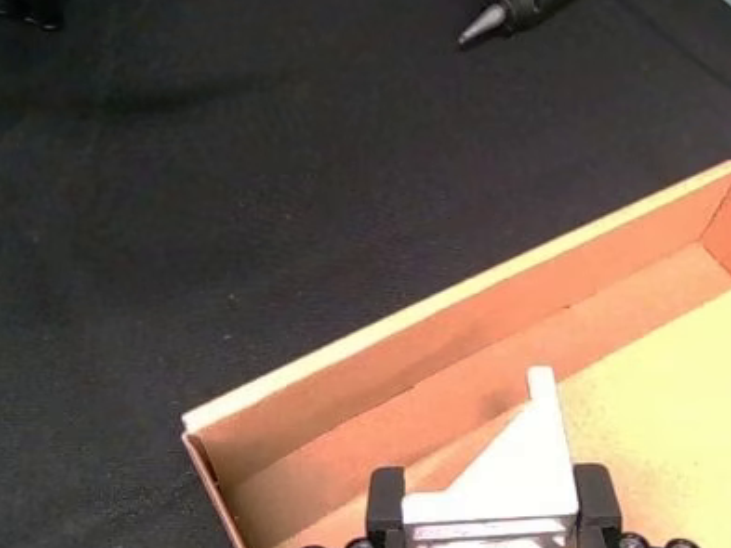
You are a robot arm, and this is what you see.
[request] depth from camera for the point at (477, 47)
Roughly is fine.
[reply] ~34 cm
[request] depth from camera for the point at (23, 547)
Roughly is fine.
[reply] ~20 cm
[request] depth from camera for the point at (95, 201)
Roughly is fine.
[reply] ~27 cm
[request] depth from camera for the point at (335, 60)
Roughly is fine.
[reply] ~32 cm
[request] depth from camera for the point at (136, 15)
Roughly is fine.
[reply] ~33 cm
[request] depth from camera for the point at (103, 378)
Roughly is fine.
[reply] ~23 cm
